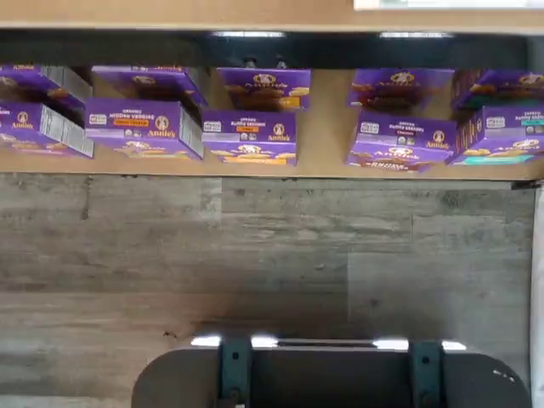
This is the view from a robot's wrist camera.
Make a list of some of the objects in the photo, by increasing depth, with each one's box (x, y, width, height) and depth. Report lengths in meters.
1. purple snack box: [450, 105, 94, 60], 0.713 m
2. purple snack box: [348, 111, 108, 61], 0.715 m
3. purple snack box: [202, 110, 95, 55], 0.726 m
4. purple snack box: [85, 99, 118, 61], 0.730 m
5. purple snack box: [0, 101, 94, 57], 0.742 m
6. purple snack box: [92, 65, 117, 41], 0.776 m
7. purple snack box: [451, 70, 93, 39], 0.796 m
8. purple snack box: [348, 68, 106, 42], 0.797 m
9. purple snack box: [0, 65, 93, 50], 0.801 m
10. purple snack box: [218, 68, 93, 43], 0.808 m
11. wooden shelf: [0, 71, 544, 109], 0.909 m

